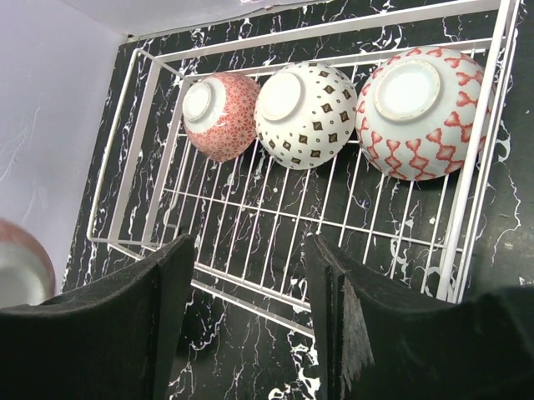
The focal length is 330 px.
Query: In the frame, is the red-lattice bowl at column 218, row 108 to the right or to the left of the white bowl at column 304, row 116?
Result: Left.
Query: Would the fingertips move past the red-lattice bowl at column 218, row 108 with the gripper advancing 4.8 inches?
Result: No.
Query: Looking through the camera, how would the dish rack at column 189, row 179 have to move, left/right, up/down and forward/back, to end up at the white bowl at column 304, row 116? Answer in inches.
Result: 6.2 inches to the right; 1.7 inches up; 8.4 inches back.
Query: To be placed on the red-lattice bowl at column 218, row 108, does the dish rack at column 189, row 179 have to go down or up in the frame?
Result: Up.
